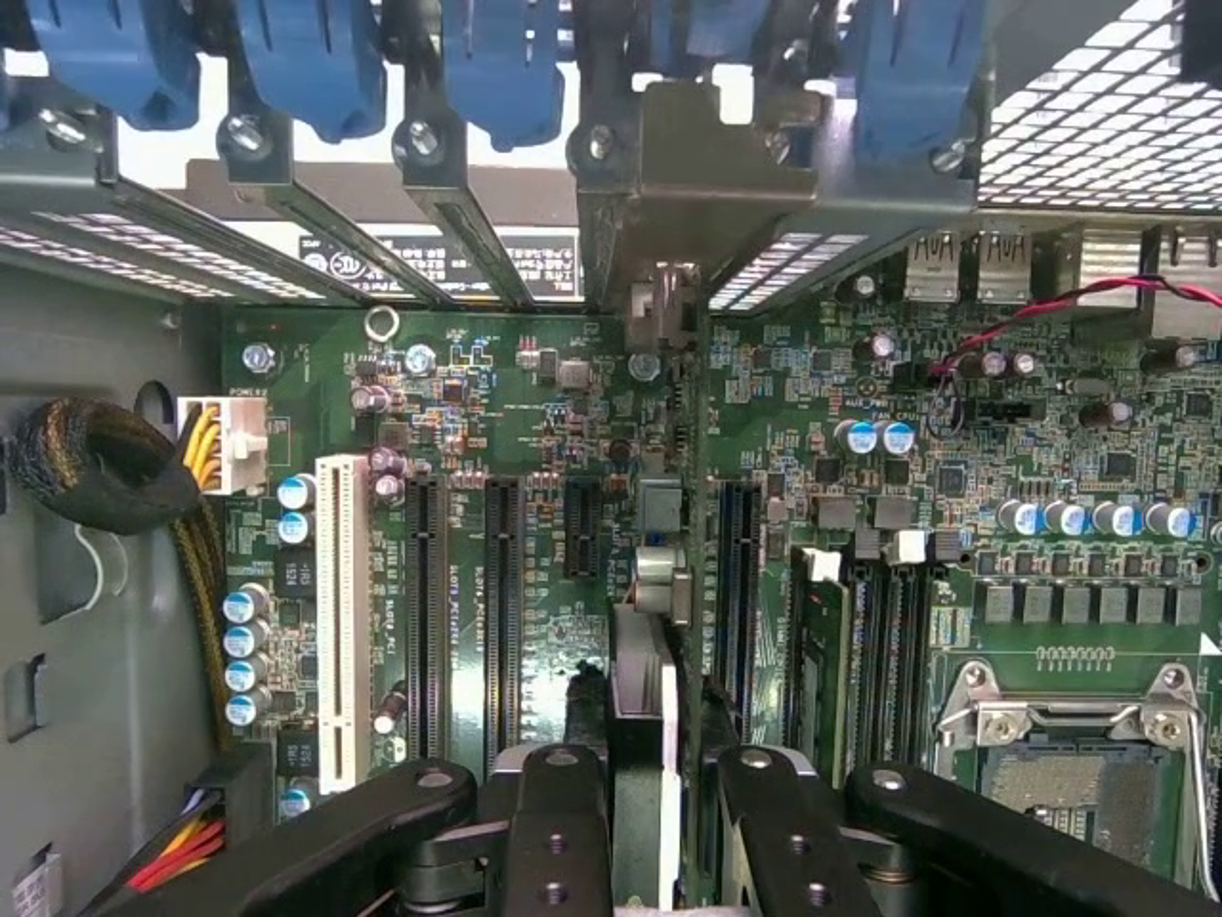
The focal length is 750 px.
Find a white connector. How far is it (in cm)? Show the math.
Pixel: (344, 614)
Opposite edges: (316, 623), (369, 623)
Apparent span = 369 − 316 = 53 px
Real span ≈ 1.3 cm
Depth = focal length × real span ÷ apparent span = 750 × 1.3 ÷ 53 = 18.4 cm
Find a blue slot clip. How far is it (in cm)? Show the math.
Pixel: (506, 67)
Opposite edges: (445, 76), (562, 76)
Apparent span = 562 − 445 = 117 px
Real span ≈ 1.2 cm
Depth = focal length × real span ÷ apparent span = 750 × 1.2 ÷ 117 = 7.7 cm
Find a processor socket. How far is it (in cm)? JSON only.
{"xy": [1070, 763], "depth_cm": 20.5}
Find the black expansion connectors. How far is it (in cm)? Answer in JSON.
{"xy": [503, 593], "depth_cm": 20.0}
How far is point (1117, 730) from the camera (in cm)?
20.5
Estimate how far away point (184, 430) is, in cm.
17.0
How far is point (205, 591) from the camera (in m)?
0.192
